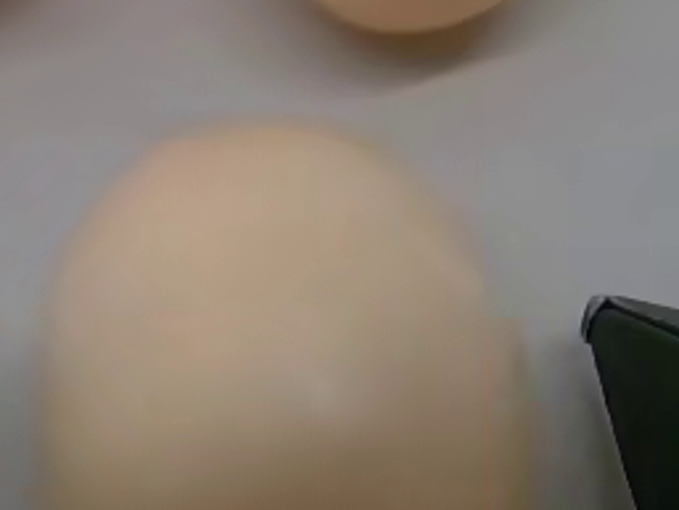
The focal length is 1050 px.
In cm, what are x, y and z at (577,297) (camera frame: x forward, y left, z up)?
(11.4, -2.4, -0.4)

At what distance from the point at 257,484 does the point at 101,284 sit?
1.9cm

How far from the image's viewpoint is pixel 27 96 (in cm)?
12.2

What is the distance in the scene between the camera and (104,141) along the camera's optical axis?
12.0 centimetres

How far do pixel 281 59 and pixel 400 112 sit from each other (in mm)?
16

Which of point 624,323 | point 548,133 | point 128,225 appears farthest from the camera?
point 548,133

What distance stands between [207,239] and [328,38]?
62 millimetres

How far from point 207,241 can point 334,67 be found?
5.8 cm

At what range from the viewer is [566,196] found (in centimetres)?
12.2

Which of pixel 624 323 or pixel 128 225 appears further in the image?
pixel 624 323

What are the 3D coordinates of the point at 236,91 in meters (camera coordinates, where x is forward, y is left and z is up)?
(0.126, 0.013, 0.020)

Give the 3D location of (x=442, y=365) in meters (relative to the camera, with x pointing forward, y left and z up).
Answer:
(0.077, -0.007, -0.008)

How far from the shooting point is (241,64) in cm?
12.9

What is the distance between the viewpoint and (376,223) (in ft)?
0.273

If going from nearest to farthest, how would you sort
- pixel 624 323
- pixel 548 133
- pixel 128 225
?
pixel 128 225 < pixel 624 323 < pixel 548 133

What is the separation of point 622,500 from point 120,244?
0.054 m

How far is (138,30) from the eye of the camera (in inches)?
5.15

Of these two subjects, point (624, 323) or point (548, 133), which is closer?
point (624, 323)

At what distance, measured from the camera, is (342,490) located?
7.2 cm

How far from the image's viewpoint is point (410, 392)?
2.96 inches

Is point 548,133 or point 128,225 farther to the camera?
point 548,133

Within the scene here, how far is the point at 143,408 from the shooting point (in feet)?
0.235

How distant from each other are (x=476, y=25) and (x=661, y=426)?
2.48 inches
